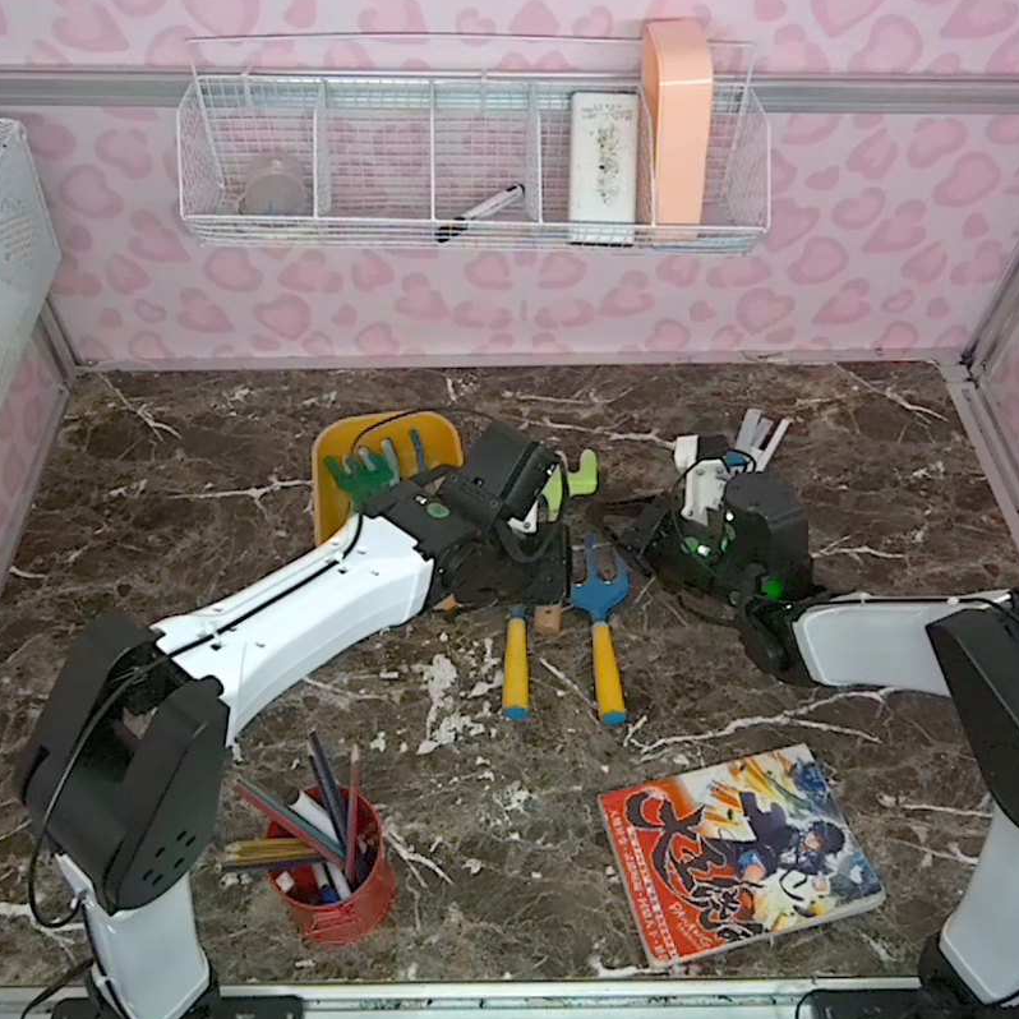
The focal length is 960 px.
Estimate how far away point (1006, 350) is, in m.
1.231
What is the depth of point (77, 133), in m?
1.033
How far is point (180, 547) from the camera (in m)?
1.065
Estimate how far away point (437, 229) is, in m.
0.922
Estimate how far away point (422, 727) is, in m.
0.924
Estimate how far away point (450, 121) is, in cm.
97.9
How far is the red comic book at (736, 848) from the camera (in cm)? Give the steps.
Opposite edges: (620, 882), (853, 814)
Actual size ≈ 22.0 cm
Apparent size = √((853 − 620)² + (882 − 814)²) = 243 px
Depth = focal length × actual size ÷ apparent size = 960 × 22.0 ÷ 243 = 86.9 cm
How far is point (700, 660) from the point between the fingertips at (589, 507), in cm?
19.8
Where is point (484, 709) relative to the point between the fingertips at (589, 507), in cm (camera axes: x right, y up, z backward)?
-10.3, -19.7, 0.3
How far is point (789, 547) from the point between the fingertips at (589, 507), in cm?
23.0
